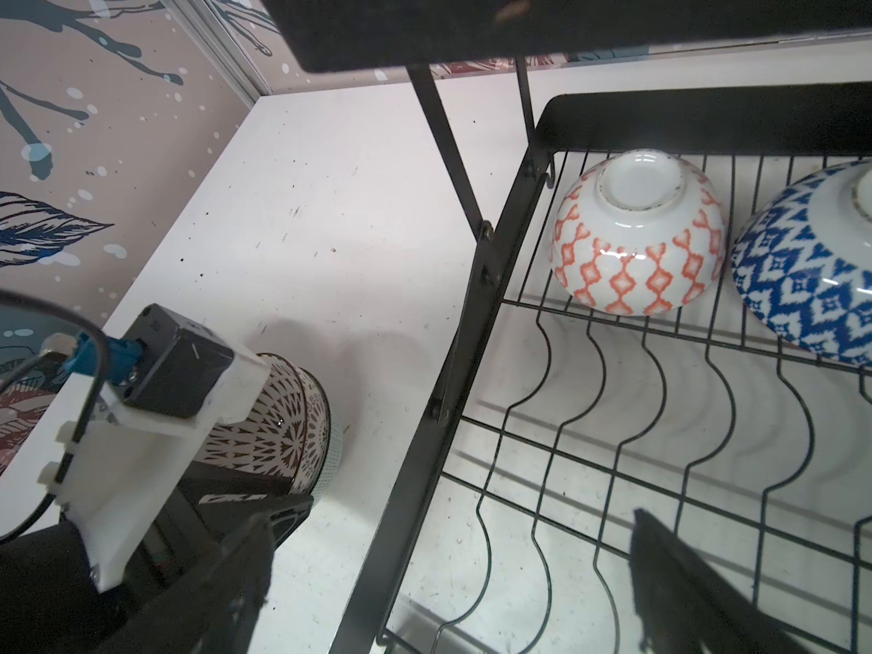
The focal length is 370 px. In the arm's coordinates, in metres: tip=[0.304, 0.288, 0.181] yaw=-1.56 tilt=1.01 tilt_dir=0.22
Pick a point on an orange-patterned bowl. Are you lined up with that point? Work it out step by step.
Orange-patterned bowl: at (636, 233)
Spot straight below the gripper: (530, 540)
Gap right in the picture: about 0.086 m
Gap up in the picture: about 0.150 m
Picture right, in the arm's axes = (cos(yaw), sin(yaw)) = (cos(-1.56), sin(-1.56)) = (0.011, -1.000)
Picture up, in the arm's axes = (-sin(yaw), cos(yaw)) = (1.000, 0.011)
Move = gap right * picture right + gap up * picture up = 0.086 * (0.011, -1.000) + 0.150 * (1.000, 0.011) = (0.151, -0.084) m
New position = tip + move = (0.304, 0.288) + (0.151, -0.084) = (0.455, 0.204) m
Length of the move = sqrt(0.151^2 + (-0.084)^2) = 0.173 m
Lined up (within 0.02 m)? 0.173 >= 0.02, so no
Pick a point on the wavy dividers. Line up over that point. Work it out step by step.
Wavy dividers: at (688, 465)
Spot straight below the gripper: (530, 540)
Gap right in the picture: about 0.093 m
Gap up in the picture: about 0.036 m
Picture right, in the arm's axes = (cos(yaw), sin(yaw)) = (cos(-1.56), sin(-1.56)) = (0.011, -1.000)
Picture up, in the arm's axes = (-sin(yaw), cos(yaw)) = (1.000, 0.011)
Move = gap right * picture right + gap up * picture up = 0.093 * (0.011, -1.000) + 0.036 * (1.000, 0.011) = (0.037, -0.093) m
New position = tip + move = (0.304, 0.288) + (0.037, -0.093) = (0.341, 0.195) m
Length of the move = sqrt(0.037^2 + (-0.093)^2) = 0.100 m
Lined up before the move (within 0.02 m)? 0.100 >= 0.02, so no
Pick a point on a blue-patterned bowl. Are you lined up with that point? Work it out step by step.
Blue-patterned bowl: at (859, 260)
Spot straight below the gripper: (530, 540)
Gap right in the picture: about 0.177 m
Gap up in the picture: about 0.112 m
Picture right, in the arm's axes = (cos(yaw), sin(yaw)) = (cos(-1.56), sin(-1.56)) = (0.011, -1.000)
Picture up, in the arm's axes = (-sin(yaw), cos(yaw)) = (1.000, 0.011)
Move = gap right * picture right + gap up * picture up = 0.177 * (0.011, -1.000) + 0.112 * (1.000, 0.011) = (0.114, -0.176) m
New position = tip + move = (0.304, 0.288) + (0.114, -0.176) = (0.418, 0.112) m
Length of the move = sqrt(0.114^2 + (-0.176)^2) = 0.210 m
Lined up (within 0.02 m)? 0.210 >= 0.02, so no
